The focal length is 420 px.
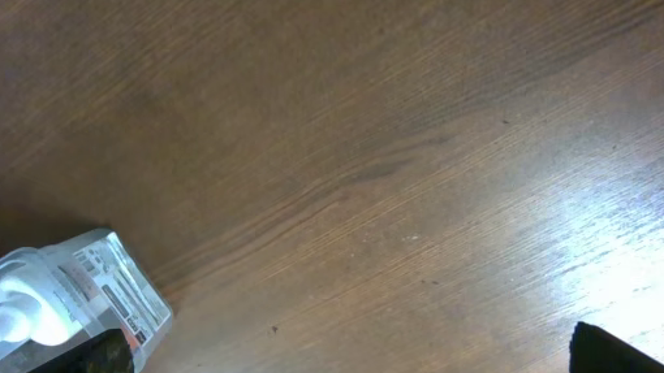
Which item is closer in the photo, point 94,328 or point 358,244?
point 94,328

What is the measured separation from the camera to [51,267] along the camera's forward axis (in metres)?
0.30

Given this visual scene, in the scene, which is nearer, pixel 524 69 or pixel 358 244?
pixel 524 69

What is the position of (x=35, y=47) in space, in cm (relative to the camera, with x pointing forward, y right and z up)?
(35.8, -25.0, 11.7)

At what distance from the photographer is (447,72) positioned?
33.3 cm

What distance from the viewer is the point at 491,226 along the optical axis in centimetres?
35.4

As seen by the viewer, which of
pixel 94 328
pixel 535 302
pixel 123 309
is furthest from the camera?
pixel 535 302

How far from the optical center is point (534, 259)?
357mm

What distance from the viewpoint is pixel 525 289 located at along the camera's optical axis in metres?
0.36

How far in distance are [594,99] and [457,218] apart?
140mm

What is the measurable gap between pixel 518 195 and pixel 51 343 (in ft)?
1.23

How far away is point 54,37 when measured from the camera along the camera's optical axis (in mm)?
355

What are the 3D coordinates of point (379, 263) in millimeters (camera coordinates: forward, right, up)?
(369, 42, -68)

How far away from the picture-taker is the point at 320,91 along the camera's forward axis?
1.129ft

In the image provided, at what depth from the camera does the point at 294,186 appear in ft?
1.19

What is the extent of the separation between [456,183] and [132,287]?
29.1 centimetres

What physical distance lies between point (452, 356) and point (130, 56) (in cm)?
38.4

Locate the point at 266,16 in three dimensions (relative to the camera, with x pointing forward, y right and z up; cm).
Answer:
(33.6, -5.2, 13.4)

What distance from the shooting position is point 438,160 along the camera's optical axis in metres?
0.35

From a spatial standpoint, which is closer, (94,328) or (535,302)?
(94,328)

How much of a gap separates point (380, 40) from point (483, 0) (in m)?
0.08

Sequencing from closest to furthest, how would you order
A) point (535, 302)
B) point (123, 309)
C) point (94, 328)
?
1. point (94, 328)
2. point (123, 309)
3. point (535, 302)

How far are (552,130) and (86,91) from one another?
15.24 inches
